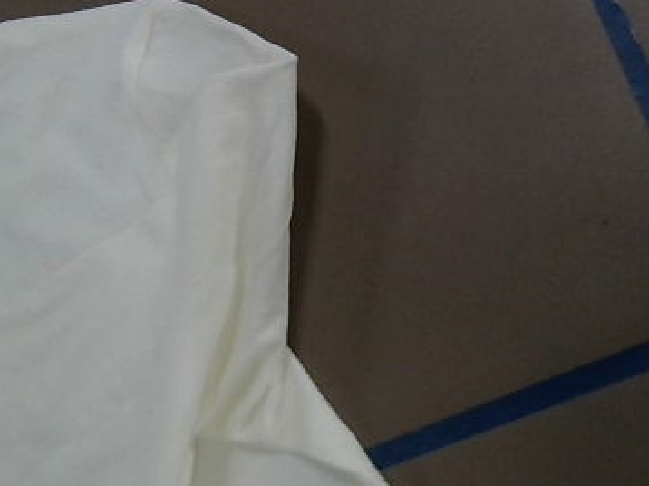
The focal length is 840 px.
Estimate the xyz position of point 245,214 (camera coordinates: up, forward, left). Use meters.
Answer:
(0.012, 0.349, 0.032)

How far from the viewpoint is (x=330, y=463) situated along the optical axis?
1.110 ft

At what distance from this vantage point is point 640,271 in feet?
0.99

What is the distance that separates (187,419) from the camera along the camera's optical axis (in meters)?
0.35

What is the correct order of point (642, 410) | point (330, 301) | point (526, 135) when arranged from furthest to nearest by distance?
1. point (330, 301)
2. point (526, 135)
3. point (642, 410)

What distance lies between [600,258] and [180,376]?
0.17m

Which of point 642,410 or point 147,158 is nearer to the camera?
point 642,410

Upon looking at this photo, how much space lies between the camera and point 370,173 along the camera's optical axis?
35.9 centimetres

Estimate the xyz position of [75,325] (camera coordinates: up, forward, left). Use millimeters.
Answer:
(-39, 412, 116)

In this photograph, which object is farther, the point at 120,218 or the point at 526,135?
the point at 120,218

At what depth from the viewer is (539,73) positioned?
33.3 centimetres

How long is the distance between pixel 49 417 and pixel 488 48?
262mm

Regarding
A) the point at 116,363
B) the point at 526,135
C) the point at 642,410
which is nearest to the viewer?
the point at 642,410

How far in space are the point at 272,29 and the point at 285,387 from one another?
164mm

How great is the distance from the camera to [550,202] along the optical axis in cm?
32.2

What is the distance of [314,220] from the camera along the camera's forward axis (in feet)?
1.21

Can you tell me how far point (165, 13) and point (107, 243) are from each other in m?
0.12

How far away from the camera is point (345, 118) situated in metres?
0.37

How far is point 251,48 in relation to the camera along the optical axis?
14.94 inches

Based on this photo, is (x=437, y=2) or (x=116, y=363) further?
(x=116, y=363)

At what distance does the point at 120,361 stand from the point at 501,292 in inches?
7.10

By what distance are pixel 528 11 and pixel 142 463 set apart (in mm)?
253

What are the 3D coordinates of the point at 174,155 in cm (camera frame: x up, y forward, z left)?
(4.1, 39.9, 6.9)
